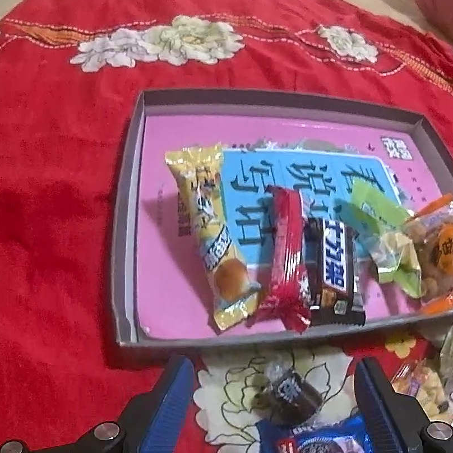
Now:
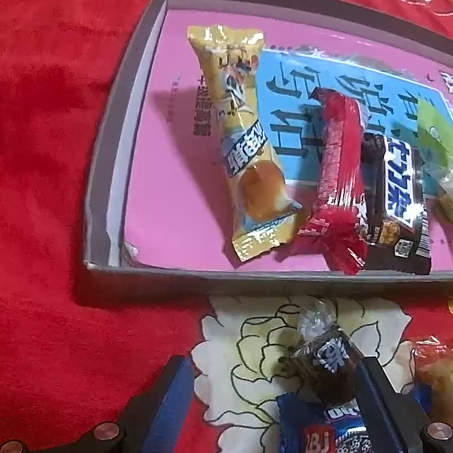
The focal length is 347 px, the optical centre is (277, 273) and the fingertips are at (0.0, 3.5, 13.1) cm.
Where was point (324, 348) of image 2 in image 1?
[282, 385]
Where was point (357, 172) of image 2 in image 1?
[300, 255]
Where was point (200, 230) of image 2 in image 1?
[190, 310]
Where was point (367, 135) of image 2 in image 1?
[311, 219]
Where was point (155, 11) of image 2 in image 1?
[136, 123]
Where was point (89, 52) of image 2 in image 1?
[88, 164]
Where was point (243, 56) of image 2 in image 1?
[208, 176]
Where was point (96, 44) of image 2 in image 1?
[93, 156]
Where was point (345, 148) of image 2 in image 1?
[289, 238]
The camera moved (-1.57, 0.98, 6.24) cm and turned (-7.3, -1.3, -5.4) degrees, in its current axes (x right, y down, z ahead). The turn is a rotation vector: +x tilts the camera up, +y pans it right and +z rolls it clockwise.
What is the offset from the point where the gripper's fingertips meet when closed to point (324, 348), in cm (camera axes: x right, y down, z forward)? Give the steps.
Match in image 1: (282, 385)
Lens distortion: small
Without the rotation = (282, 385) rotated by (7.3, 1.3, 5.4) degrees = (281, 338)
Shift in x = 281 - 324 = -43 px
Pixels from centre = 281 - 277 = 4 px
Depth = (focal length * move right - pixels from centre * move ahead) / shift = (347 * (-1.57) - 4 * 6.24) / (-43) = (-544.79 - 24.96) / (-43) = -569.75 / (-43) = 13.2 cm
Right of the camera ~ 1.9 cm
Down from the camera ~ 3.0 cm
From the fingertips = (right, down, depth) - fingertips = (1.9, 3.0, 13.2) - (0.0, 3.5, 13.1) = (1.9, -0.5, 0.1) cm
Between the fingers? yes
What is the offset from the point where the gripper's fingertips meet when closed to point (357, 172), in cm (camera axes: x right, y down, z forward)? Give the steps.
Match in image 1: (300, 255)
Lens distortion: too large to triangulate
Estimated depth ~ 14.9 cm
Right of the camera ~ 3.6 cm
Down from the camera ~ -4.6 cm
From the fingertips = (right, down, depth) - fingertips = (3.6, -4.6, 14.9) - (0.0, 3.5, 13.1) = (3.6, -8.1, 1.8) cm
Between the fingers? no
